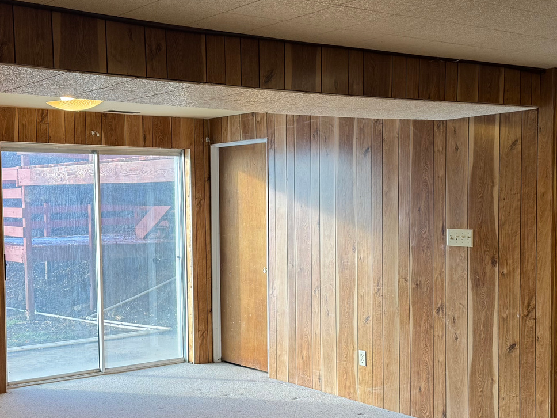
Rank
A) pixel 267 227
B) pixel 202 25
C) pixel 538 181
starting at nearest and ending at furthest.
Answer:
pixel 202 25
pixel 538 181
pixel 267 227

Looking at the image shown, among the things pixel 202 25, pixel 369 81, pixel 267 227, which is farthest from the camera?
pixel 267 227

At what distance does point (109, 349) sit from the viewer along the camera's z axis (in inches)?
258

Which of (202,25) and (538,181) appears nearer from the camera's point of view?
(202,25)

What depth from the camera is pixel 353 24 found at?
3175 millimetres

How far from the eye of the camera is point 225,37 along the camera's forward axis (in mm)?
3314

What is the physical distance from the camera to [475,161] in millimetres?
4921

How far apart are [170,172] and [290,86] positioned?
357 centimetres

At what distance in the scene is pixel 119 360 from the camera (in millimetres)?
6619

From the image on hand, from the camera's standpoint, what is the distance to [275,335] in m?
6.40

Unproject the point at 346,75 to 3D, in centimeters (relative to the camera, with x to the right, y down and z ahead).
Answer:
(31, -62, 373)

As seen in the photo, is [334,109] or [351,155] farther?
[351,155]

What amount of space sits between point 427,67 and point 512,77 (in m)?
0.67

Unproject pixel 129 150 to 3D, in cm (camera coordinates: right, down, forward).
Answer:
(-127, -50, 662)

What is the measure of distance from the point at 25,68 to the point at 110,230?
3.83 meters

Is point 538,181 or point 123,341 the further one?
point 123,341

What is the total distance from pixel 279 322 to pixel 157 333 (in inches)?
48.4

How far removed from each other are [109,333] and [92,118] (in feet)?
5.96

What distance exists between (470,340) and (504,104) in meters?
1.48

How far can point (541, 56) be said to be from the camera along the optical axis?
13.4 ft

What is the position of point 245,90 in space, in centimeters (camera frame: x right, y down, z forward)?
(-15, -52, 345)

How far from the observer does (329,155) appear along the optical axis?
232 inches

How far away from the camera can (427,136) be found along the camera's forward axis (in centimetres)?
519
